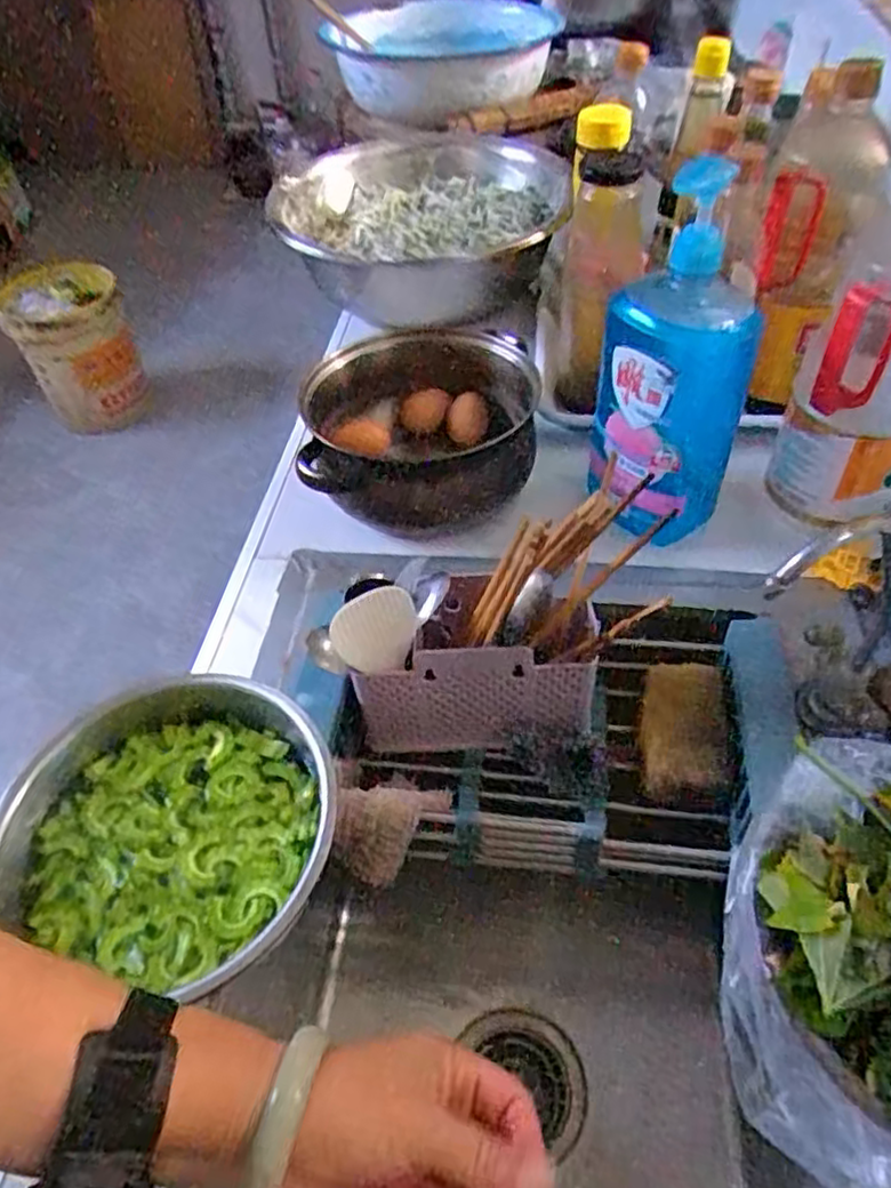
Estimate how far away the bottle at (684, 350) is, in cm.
60.2
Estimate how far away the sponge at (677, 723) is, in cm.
61.9
